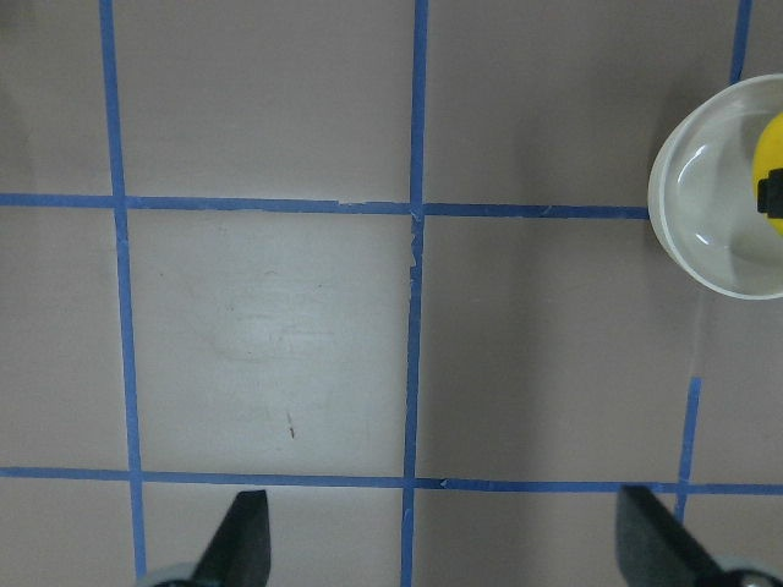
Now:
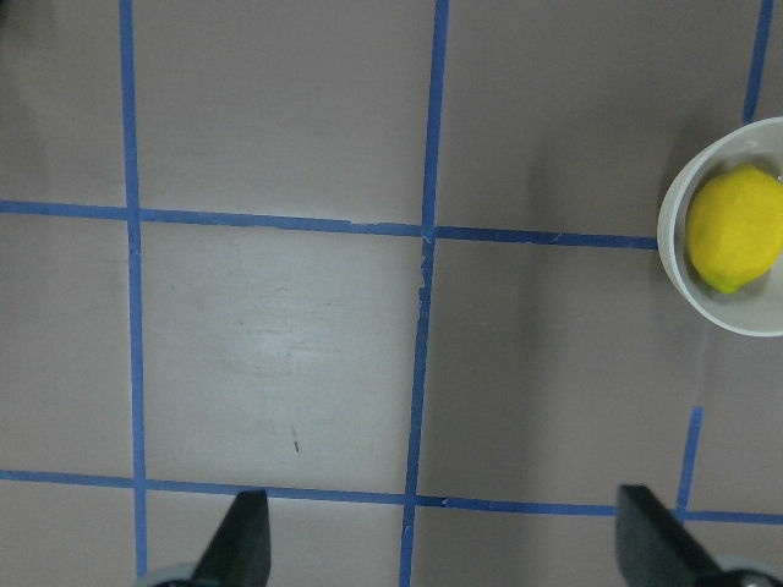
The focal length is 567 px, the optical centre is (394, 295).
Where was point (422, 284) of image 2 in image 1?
[413, 262]
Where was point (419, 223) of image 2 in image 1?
[407, 200]
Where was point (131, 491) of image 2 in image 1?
[127, 483]
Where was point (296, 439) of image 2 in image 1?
[292, 425]
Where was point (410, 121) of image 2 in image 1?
[394, 98]
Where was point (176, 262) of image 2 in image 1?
[164, 249]
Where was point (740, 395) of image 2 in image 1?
[739, 364]
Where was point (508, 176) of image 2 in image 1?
[495, 150]
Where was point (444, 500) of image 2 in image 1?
[443, 482]
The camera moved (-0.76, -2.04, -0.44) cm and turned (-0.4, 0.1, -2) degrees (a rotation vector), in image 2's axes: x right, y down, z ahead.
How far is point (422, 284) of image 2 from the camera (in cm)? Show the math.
In image 1: (413, 262)
Lens distortion: small
Corrected for the turn = (413, 262) rotated by (0.4, -0.1, 2) degrees = (413, 259)
Disparity in y = 259 - 284 = -25 px
Pixels from centre = 259 - 295 = -36 px
Depth = (focal length * move down - pixels from centre * move ahead) / disparity = (567 * (-2.04) - (-36) * (-0.44)) / (-25) = (-1156.68 - 15.84) / (-25) = -1172.52 / (-25) = 46.9 cm
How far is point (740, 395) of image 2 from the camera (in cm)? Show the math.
In image 1: (739, 364)
Lens distortion: small
Corrected for the turn = (739, 364) rotated by (0.4, -0.1, 2) degrees = (735, 372)
Disparity in y = 372 - 395 = -23 px
Pixels from centre = 372 - 295 = 77 px
Depth = (focal length * move down - pixels from centre * move ahead) / disparity = (567 * (-2.04) - 77 * (-0.44)) / (-23) = (-1156.68 - (-33.88)) / (-23) = -1122.8 / (-23) = 48.8 cm
